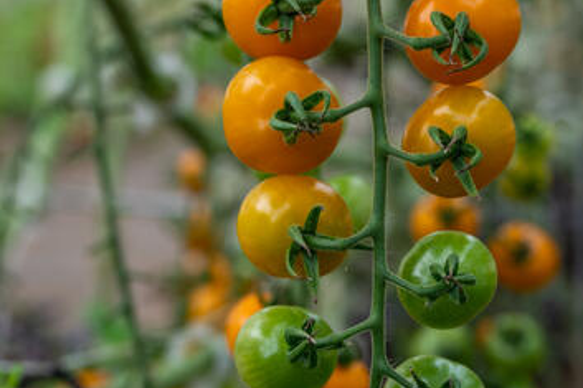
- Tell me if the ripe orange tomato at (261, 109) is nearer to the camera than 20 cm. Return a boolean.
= False
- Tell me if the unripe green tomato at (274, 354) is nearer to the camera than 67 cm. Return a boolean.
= True
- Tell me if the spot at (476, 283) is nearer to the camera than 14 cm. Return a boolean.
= False
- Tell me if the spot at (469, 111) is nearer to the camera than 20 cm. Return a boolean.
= False
